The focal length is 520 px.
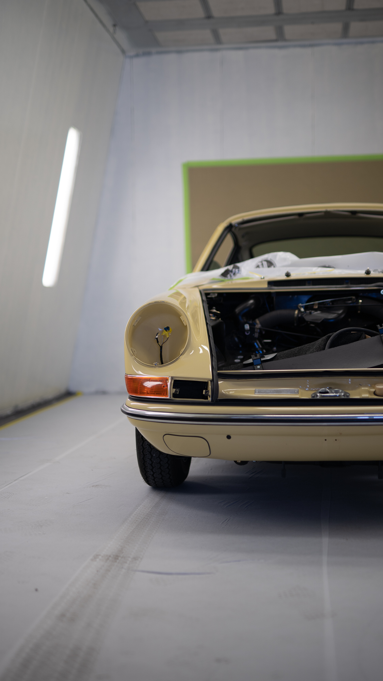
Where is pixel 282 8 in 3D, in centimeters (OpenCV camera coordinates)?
(98, -357, 563)

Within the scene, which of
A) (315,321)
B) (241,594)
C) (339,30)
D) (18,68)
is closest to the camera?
(241,594)

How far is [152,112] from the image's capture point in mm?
6648

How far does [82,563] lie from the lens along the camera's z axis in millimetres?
1884

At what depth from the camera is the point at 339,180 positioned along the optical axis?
643 cm

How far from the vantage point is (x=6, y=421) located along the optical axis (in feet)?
15.5

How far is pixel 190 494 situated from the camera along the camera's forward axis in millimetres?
2623

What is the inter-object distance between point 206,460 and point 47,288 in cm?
299

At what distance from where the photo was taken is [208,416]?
2025 mm

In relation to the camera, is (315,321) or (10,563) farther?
(315,321)

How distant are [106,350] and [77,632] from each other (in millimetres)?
5372

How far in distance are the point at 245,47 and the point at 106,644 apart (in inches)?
267

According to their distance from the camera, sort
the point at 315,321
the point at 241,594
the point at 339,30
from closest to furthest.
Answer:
the point at 241,594 < the point at 315,321 < the point at 339,30

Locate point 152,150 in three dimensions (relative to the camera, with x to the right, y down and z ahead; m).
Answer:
(-0.50, -2.41, 6.66)

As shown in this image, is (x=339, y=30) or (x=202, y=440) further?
(x=339, y=30)

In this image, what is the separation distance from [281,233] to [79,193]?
306cm

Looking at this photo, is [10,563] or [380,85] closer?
[10,563]

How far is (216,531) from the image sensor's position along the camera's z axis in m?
2.16

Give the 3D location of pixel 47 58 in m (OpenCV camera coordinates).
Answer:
(-1.25, -2.45, 4.55)

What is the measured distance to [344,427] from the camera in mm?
1946

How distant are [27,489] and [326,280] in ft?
6.11

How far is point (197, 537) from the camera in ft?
6.89

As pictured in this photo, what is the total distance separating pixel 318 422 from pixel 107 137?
5656 mm
